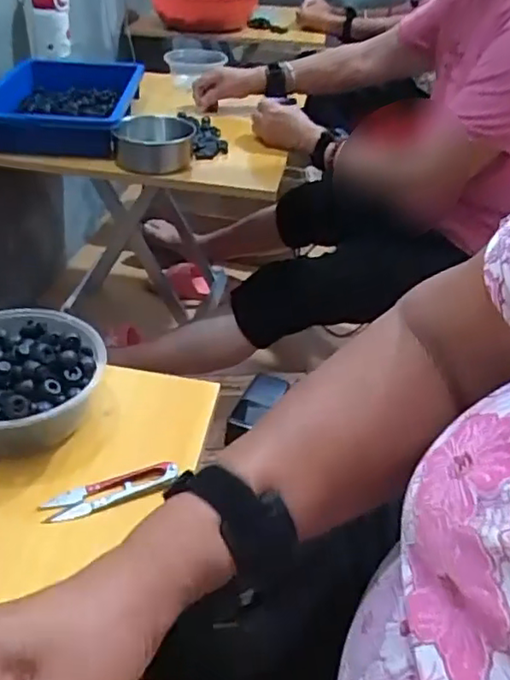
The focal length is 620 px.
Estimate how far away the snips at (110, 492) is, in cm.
46.2
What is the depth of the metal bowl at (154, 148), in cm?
99.8
